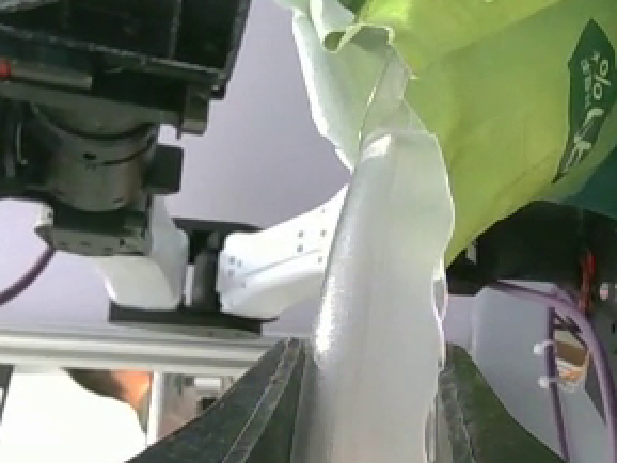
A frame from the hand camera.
Q1. Please determine whether the point at (381, 400) is closer to the camera than the point at (521, 109). Write 1 for yes and 0 for no.
A1. 1

Q2. nearer the camera? the point at (436, 101) or the point at (293, 88)
A2. The point at (436, 101).

Q3. Give the range difference of the point at (500, 310) relative to the point at (428, 346).
A3. About 61.1 cm.

Q4. What distance is there between the point at (293, 88) and the point at (428, 346)?
A4. About 67.9 cm.

